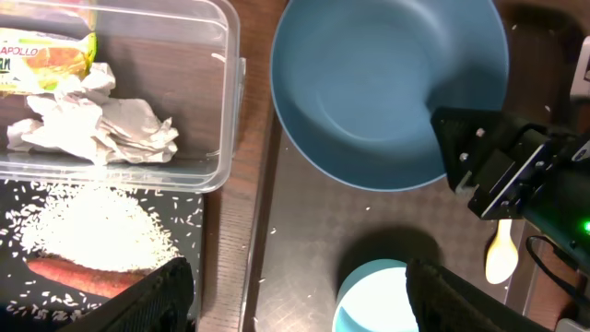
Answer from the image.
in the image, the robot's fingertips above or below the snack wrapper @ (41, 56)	below
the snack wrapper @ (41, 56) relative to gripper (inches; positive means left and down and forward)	(9, -2, 8)
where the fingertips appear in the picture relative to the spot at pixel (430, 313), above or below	above
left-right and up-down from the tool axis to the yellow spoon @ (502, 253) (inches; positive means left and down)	(-9, 6)
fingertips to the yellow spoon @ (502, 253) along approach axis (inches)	7
